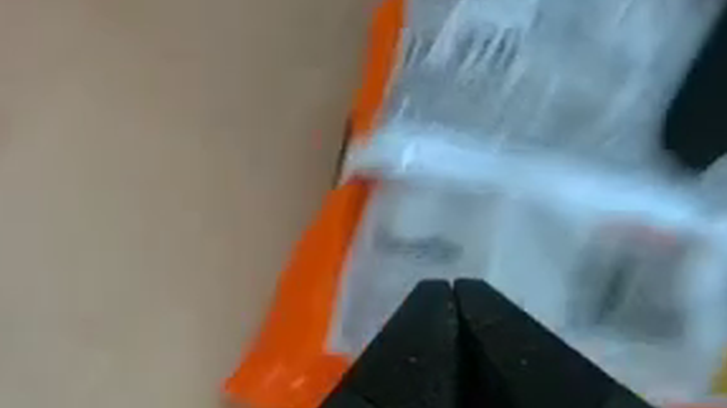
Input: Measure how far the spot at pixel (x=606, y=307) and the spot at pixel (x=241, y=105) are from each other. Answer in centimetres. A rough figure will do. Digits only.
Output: 10
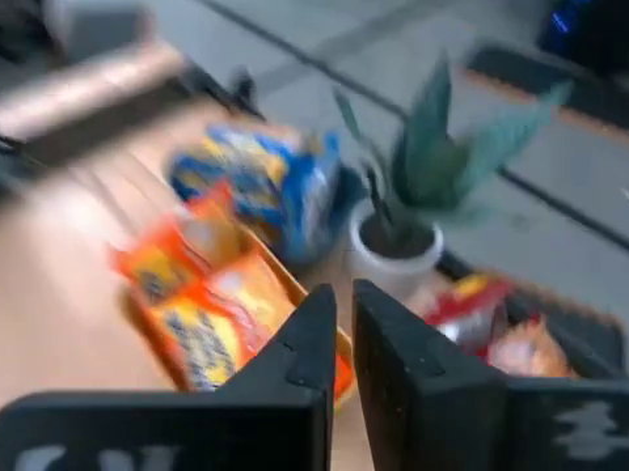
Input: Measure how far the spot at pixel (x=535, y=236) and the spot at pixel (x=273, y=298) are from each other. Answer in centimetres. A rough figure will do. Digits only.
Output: 154
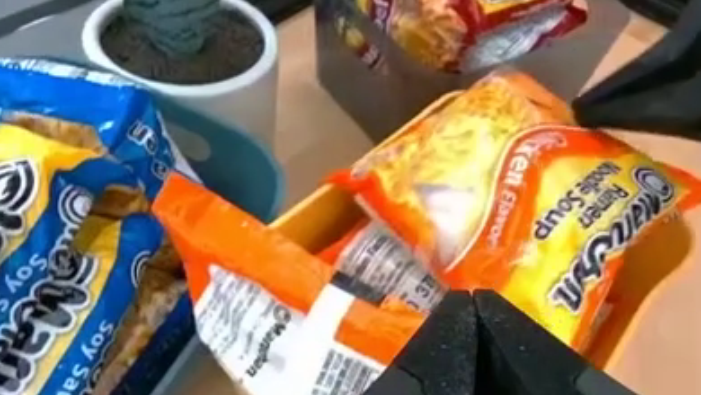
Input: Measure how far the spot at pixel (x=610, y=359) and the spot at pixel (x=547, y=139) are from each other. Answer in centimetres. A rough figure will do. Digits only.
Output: 10
